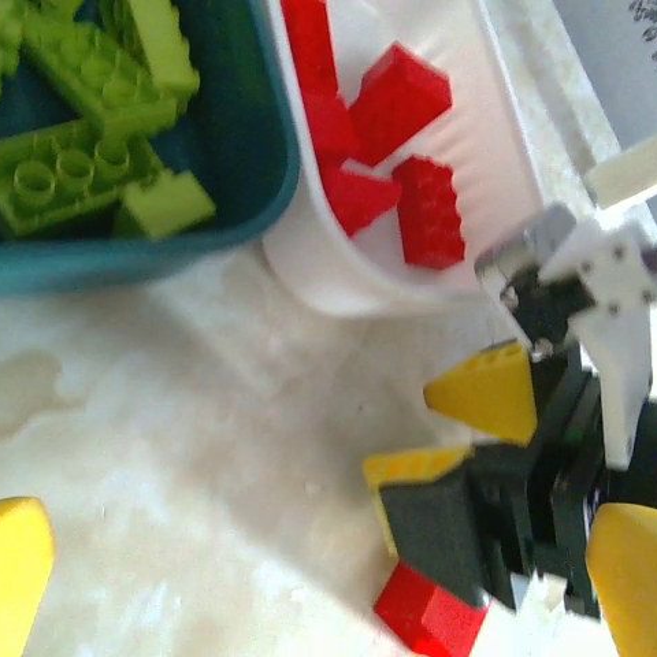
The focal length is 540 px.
An arrow in the image starts at the small green brick seen at (167,205) and ends at the larger green brick seen at (45,184). Ignoring vertical movement, which way does it point, left or right?
Answer:
left
To set a sponge in the same half of the image as the small green brick seen at (167,205), should the robot put it in the right or left half?
Answer:
left
